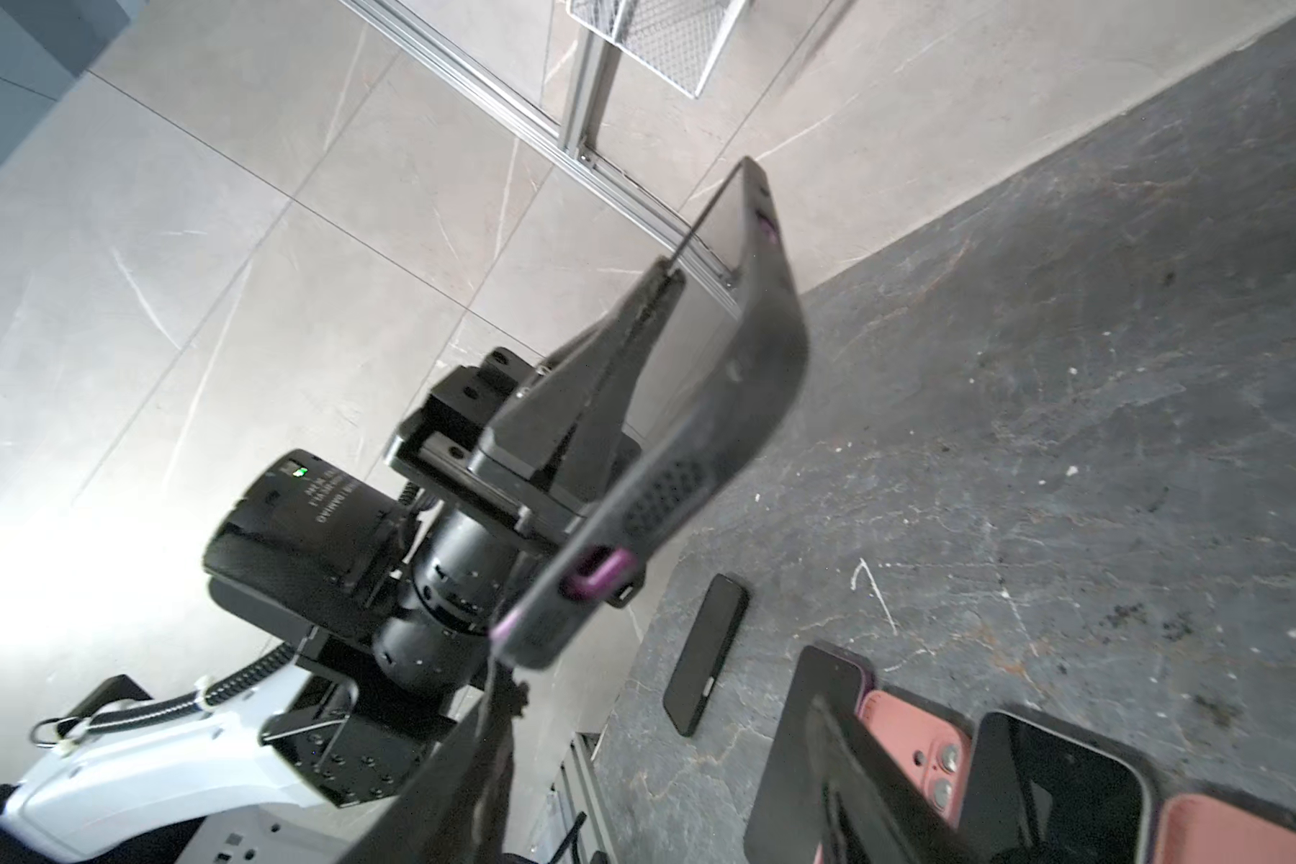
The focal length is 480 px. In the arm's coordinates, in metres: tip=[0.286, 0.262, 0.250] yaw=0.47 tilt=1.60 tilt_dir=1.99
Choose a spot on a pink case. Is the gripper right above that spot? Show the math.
Pink case: at (1207, 832)
Going straight down, the gripper lands: below the image
Offset right in the image ≈ 0.025 m
Offset up in the image ≈ 0.040 m
Image right, in the arm's axes = (cos(yaw), sin(yaw)) = (cos(0.47), sin(0.47)) = (0.892, 0.453)
Image up, in the arm's axes = (-sin(yaw), cos(yaw)) = (-0.453, 0.892)
Move = offset right × image right + offset up × image up = 0.025 × (0.892, 0.453) + 0.040 × (-0.453, 0.892) = (0.004, 0.047) m
New position = tip + move = (0.286, 0.262) + (0.004, 0.047) = (0.290, 0.309) m
Length of the move = √(0.004² + 0.047²) = 0.047 m
Lined up (within 0.02 m)? 0.047 ≥ 0.02, so no
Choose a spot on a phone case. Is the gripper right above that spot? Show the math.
Phone case: at (929, 748)
Going straight down, the gripper lands: below the image
Offset right in the image ≈ 0.035 m
Offset up in the image ≈ -0.018 m (as if seen from straight overhead; perspective puts the point's pixel above the landing spot)
Image right, in the arm's axes = (cos(yaw), sin(yaw)) = (cos(0.47), sin(0.47)) = (0.892, 0.453)
Image up, in the arm's axes = (-sin(yaw), cos(yaw)) = (-0.453, 0.892)
Move = offset right × image right + offset up × image up = 0.035 × (0.892, 0.453) + (-0.018) × (-0.453, 0.892) = (0.039, 0.000) m
New position = tip + move = (0.286, 0.262) + (0.039, 0.000) = (0.325, 0.262) m
Length of the move = √(0.039² + 0.000²) = 0.039 m
Lined up (within 0.02 m)? 0.039 ≥ 0.02, so no
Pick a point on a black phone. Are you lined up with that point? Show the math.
Black phone: at (785, 826)
Going straight down, the gripper lands: below the image
Offset right in the image ≈ -0.179 m
Offset up in the image ≈ 0.138 m
Image right, in the arm's axes = (cos(yaw), sin(yaw)) = (cos(0.47), sin(0.47)) = (0.892, 0.453)
Image up, in the arm's axes = (-sin(yaw), cos(yaw)) = (-0.453, 0.892)
Move = offset right × image right + offset up × image up = -0.179 × (0.892, 0.453) + 0.138 × (-0.453, 0.892) = (-0.222, 0.042) m
New position = tip + move = (0.286, 0.262) + (-0.222, 0.042) = (0.064, 0.304) m
Length of the move = √((-0.222)² + 0.042²) = 0.226 m
Lined up (within 0.02 m)? 0.226 ≥ 0.02, so no
